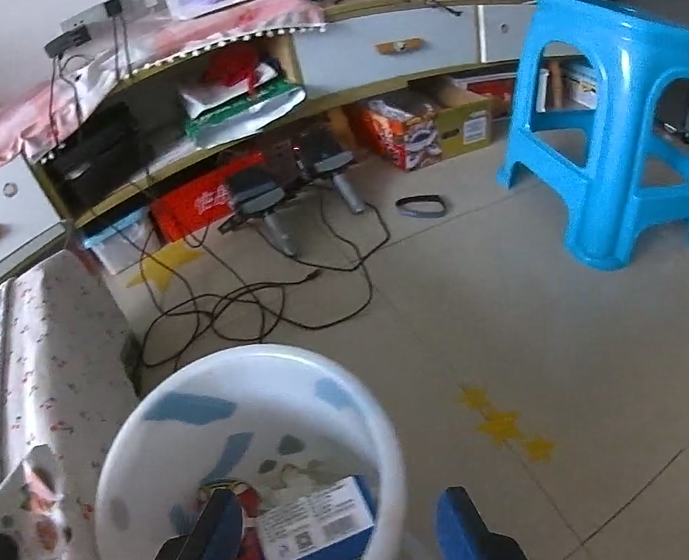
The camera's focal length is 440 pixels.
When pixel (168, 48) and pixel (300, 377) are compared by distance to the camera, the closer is pixel (300, 377).
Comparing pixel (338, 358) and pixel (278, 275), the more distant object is pixel (278, 275).
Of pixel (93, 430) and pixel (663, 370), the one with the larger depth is pixel (663, 370).
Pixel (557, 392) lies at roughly 54 centimeters from the camera.
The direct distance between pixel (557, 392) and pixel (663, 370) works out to 20 centimeters.
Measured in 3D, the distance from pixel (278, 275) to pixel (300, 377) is 55 centimeters.
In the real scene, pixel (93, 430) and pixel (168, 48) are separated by 74 centimeters, point to point.
